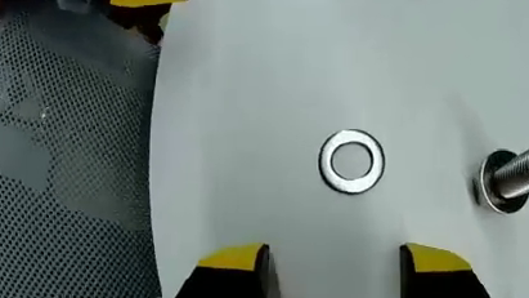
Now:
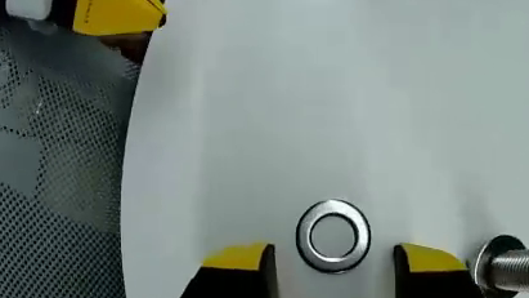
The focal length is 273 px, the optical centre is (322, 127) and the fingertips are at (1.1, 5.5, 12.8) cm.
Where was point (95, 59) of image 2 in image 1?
[118, 41]
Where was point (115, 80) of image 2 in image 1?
[137, 58]
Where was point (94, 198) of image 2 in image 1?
[108, 186]
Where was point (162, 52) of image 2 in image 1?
[181, 31]
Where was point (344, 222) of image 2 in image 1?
[360, 149]
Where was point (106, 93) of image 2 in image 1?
[129, 68]
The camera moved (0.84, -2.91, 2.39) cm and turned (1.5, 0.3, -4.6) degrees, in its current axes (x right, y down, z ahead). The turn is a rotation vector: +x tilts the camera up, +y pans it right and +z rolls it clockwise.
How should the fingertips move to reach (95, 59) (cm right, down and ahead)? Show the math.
Match in image 1: (118, 41)
Lens distortion: too large to triangulate
Depth by eye ~ 14.9 cm
Right of the camera ~ -17.4 cm
Down from the camera ~ -5.2 cm
Offset = (right, down, depth) - fingertips = (-17.4, -5.2, 14.9) - (1.1, 5.5, 12.8) = (-18.5, -10.7, 2.1) cm
Between the fingers? no
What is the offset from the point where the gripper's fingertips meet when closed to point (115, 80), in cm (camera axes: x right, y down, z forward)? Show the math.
Match in image 1: (137, 58)
Lens distortion: too large to triangulate
Depth by eye ~ 16.5 cm
Right of the camera ~ -16.3 cm
Down from the camera ~ -3.7 cm
Offset = (right, down, depth) - fingertips = (-16.3, -3.7, 16.5) - (1.1, 5.5, 12.8) = (-17.4, -9.2, 3.7) cm
Between the fingers? no
